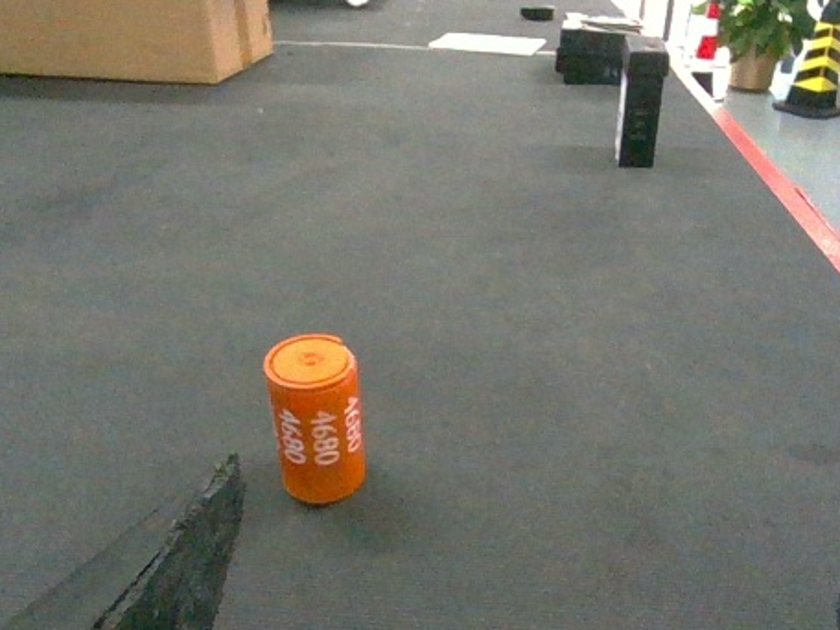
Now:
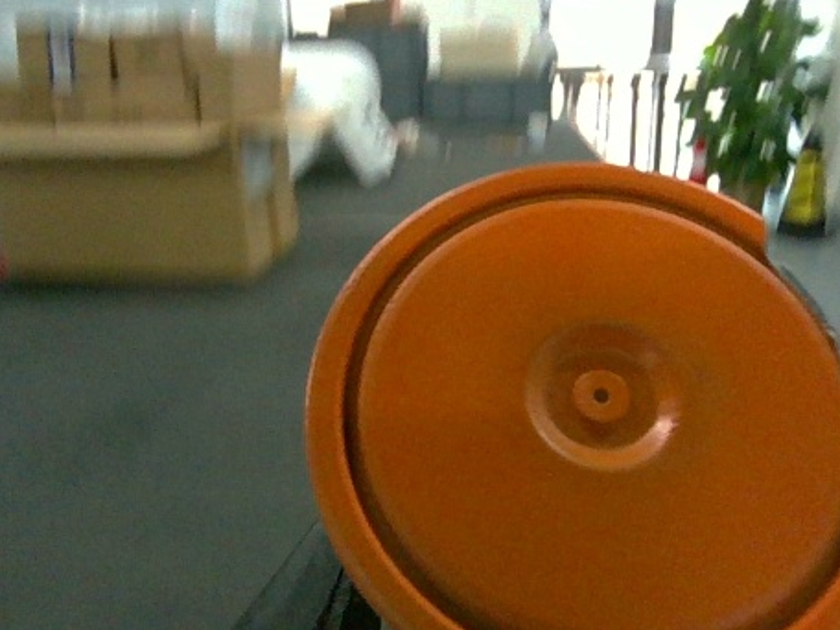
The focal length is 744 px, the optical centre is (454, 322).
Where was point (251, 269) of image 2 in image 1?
[218, 73]
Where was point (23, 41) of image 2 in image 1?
out of view
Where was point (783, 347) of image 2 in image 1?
moved
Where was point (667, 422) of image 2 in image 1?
out of view
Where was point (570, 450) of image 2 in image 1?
out of view
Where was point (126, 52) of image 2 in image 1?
out of view
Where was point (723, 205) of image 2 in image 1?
moved
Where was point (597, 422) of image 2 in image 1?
out of view
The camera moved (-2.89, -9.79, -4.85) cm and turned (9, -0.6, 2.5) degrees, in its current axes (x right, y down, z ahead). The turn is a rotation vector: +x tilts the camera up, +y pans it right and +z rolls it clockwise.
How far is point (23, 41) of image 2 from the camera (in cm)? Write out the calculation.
Same point in image 1: out of view, so can't triangulate
Depth by eye ≈ 118.9 cm
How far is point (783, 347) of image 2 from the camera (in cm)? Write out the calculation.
Same point in image 1: it moved, so can't triangulate
Depth by eye ≈ 6.6 cm
